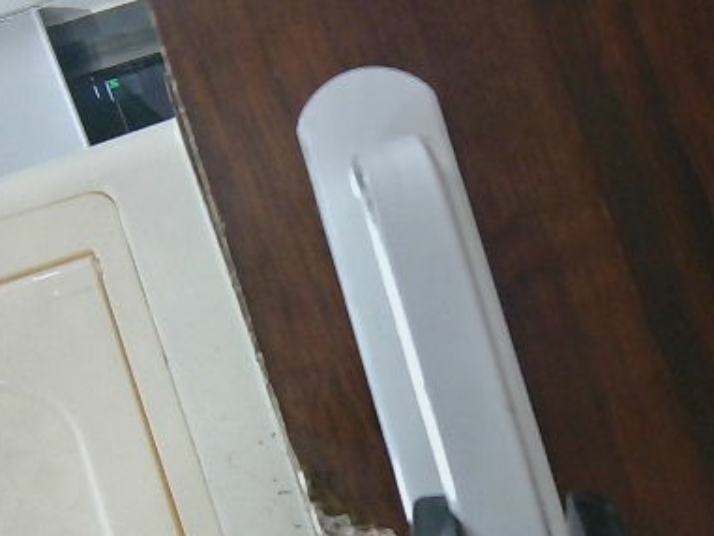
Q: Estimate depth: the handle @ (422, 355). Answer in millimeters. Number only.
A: 144
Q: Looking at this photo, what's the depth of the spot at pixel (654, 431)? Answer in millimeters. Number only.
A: 175
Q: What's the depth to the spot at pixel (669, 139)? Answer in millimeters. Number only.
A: 284
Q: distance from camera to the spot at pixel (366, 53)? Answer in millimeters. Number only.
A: 188
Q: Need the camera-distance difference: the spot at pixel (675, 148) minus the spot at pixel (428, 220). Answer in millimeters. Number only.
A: 136
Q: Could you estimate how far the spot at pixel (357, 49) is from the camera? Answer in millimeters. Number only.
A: 188
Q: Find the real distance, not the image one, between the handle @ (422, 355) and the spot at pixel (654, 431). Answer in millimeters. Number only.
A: 63
